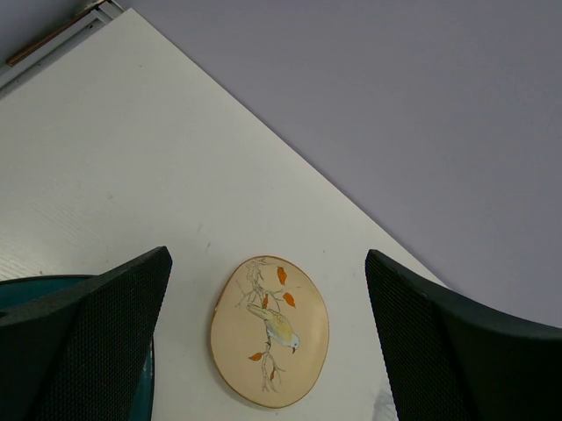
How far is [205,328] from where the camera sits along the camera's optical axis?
17.62 inches

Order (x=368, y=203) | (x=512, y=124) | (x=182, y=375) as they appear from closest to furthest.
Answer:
1. (x=182, y=375)
2. (x=512, y=124)
3. (x=368, y=203)

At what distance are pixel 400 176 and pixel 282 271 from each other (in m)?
0.29

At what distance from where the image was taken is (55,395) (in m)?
0.08

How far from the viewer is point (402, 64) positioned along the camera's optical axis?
0.47 metres

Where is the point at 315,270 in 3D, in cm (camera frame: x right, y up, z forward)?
(6.2, -10.0, 59.3)

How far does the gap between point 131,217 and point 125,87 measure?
0.20m

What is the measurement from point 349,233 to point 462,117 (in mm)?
284

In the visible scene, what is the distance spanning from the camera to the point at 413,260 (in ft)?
2.55

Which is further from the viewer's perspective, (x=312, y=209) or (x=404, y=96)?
(x=312, y=209)

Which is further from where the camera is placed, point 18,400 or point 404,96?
point 404,96

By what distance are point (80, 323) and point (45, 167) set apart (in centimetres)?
39.1

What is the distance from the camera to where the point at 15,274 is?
349 millimetres

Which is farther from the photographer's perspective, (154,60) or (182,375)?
(154,60)

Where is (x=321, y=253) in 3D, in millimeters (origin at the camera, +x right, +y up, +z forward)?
(75, -73, 614)

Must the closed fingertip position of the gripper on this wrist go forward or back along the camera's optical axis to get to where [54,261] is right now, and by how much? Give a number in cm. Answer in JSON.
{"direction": "forward", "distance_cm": 22.3}

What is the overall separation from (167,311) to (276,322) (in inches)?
6.31

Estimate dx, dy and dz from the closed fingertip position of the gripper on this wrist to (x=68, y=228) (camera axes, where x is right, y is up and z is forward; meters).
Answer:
(-0.236, 0.000, 0.242)

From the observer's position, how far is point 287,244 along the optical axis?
22.62 inches

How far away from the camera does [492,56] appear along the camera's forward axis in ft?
1.41

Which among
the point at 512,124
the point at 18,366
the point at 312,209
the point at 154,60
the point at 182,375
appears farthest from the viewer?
the point at 312,209

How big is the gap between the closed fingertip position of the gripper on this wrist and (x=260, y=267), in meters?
0.36

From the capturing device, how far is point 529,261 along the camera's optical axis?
2.287ft

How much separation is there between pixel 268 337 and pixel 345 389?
0.571ft

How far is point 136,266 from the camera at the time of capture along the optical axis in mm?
119

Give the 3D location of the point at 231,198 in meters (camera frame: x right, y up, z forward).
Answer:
(-0.075, 0.022, 0.537)

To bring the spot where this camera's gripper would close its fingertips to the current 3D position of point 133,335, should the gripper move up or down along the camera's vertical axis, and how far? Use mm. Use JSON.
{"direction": "down", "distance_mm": 24}
